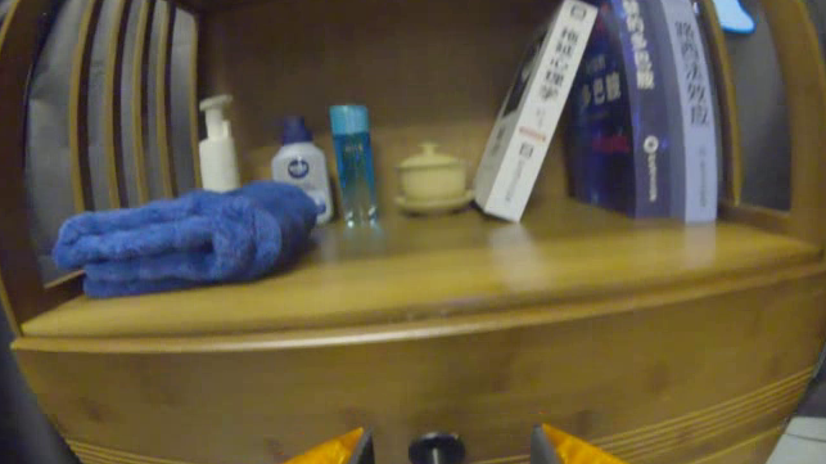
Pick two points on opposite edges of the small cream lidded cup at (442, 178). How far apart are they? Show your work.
True size ≈ 7.0 cm
Edge pixels: (398, 178), (468, 178)
Apparent size = 468 − 398 = 70 px
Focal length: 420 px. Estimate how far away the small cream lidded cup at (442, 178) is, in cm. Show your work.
Distance = focal length × true size / apparent size = 420 × 7.0 / 70 = 42.0 cm
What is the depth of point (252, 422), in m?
0.177
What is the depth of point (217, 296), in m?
0.206
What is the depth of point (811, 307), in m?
0.208
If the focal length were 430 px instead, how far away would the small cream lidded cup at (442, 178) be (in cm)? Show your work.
Distance = focal length × true size / apparent size = 430 × 7.0 / 70 = 43.0 cm
